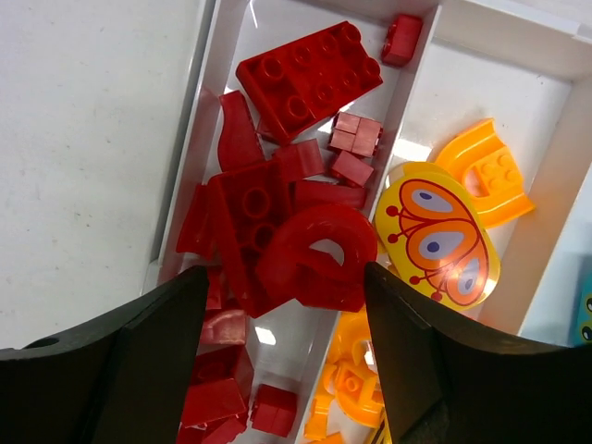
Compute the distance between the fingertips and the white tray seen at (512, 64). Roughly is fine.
~141 mm
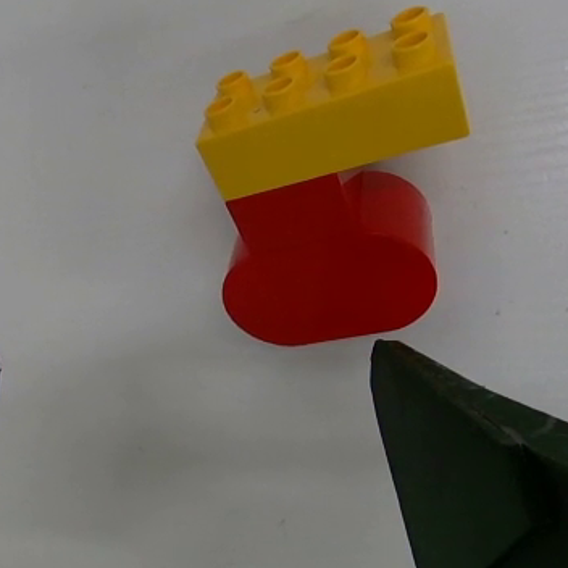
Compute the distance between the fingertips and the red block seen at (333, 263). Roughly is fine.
~54 mm
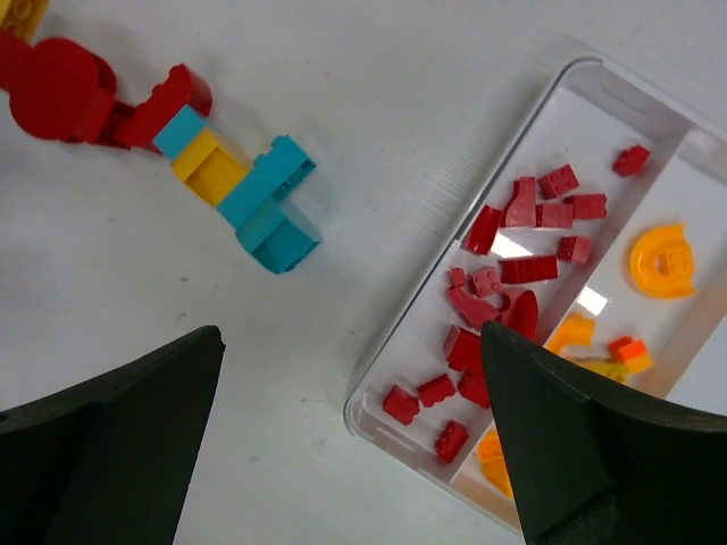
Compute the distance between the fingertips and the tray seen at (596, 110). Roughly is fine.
~244 mm
